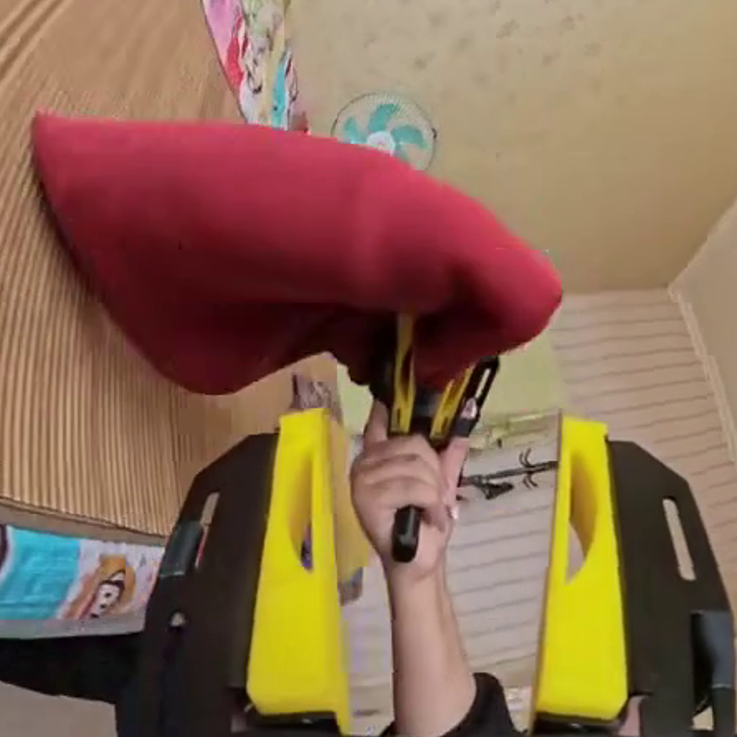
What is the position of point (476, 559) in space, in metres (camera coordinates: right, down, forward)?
(0.597, 1.083, 2.452)

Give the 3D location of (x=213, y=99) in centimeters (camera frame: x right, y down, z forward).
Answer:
(-27.5, -45.6, 71.9)

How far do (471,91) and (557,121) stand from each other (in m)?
0.411

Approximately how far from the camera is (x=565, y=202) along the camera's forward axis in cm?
215.8

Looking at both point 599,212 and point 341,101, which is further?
point 599,212

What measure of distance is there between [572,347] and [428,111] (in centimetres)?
184.1

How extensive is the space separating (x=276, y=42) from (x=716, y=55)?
5.502 ft

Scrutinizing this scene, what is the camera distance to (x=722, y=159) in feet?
5.957

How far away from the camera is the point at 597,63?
4.767ft

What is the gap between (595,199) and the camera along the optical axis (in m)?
2.128

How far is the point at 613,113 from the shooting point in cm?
165.4

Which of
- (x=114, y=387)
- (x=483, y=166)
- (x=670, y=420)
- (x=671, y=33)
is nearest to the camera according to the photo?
(x=114, y=387)

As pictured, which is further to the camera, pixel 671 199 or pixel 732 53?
pixel 671 199

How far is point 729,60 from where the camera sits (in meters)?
1.322

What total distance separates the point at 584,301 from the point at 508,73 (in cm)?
186.0

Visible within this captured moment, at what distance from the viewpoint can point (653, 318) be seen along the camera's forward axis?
114.30 inches

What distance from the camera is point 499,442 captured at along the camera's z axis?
2.616m
